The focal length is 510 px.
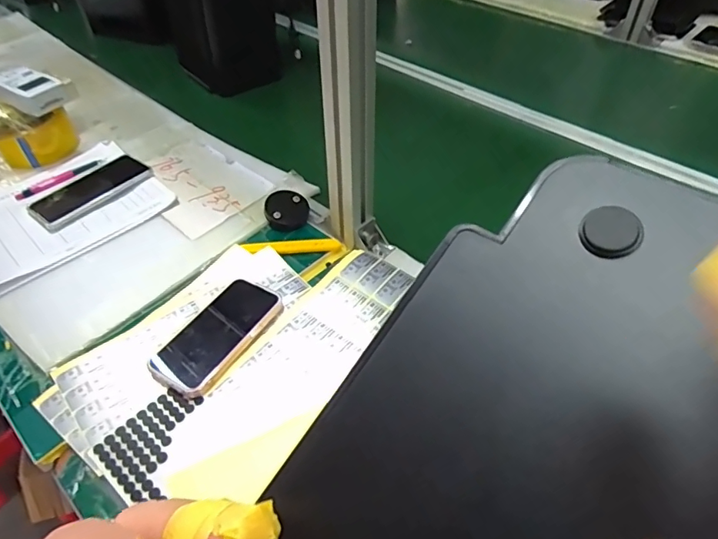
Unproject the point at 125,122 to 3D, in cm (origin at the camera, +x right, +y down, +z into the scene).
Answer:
(-40.3, -25.4, 87.5)

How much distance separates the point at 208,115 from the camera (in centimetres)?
105.3

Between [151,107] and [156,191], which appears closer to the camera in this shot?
[156,191]

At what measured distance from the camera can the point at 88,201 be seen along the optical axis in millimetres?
709

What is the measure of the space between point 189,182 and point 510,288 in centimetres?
70.3

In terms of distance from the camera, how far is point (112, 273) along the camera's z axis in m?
0.633

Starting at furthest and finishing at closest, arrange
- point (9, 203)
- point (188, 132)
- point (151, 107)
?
point (151, 107) → point (188, 132) → point (9, 203)

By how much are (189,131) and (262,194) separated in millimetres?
236

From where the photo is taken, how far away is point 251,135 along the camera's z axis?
110.6 centimetres

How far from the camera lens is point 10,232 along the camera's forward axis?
68.6 centimetres

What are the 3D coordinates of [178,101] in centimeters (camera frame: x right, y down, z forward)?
(-35.9, -33.6, 101.0)

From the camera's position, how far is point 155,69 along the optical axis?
3.497 ft

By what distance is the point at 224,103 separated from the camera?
1.042 metres

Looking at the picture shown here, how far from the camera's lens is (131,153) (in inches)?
31.51

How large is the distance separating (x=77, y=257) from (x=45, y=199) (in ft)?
0.482

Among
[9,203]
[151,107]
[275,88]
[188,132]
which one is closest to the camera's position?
[9,203]

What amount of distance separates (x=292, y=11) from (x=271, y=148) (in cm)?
30.3

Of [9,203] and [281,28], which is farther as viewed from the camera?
[281,28]

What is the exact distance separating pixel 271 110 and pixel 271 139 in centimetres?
7.1

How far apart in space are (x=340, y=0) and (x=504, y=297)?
420 mm

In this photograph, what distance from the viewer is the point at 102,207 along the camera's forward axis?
0.711m

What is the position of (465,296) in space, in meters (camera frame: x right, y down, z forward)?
(0.023, 0.006, 0.110)
